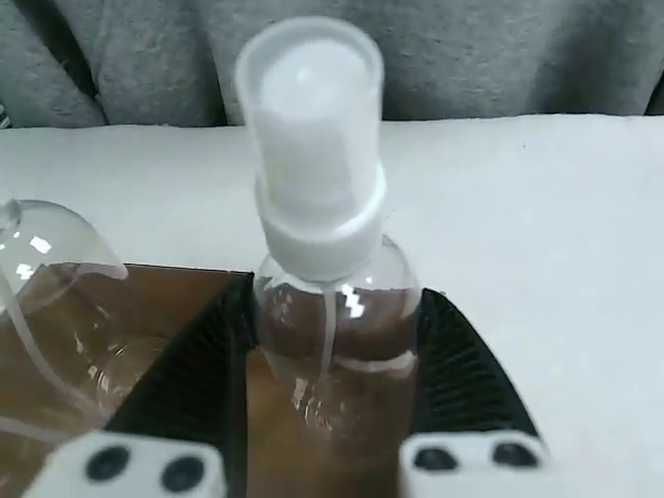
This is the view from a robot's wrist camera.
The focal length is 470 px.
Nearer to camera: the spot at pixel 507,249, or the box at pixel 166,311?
It's the box at pixel 166,311.

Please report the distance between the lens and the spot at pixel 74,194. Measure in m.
Estimated at 0.291m.

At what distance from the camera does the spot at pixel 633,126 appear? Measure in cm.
About 27.9cm from the camera.

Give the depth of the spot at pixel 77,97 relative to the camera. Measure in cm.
About 34.2cm from the camera.

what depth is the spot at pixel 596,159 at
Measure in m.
The depth is 0.264m.

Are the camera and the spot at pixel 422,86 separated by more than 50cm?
no

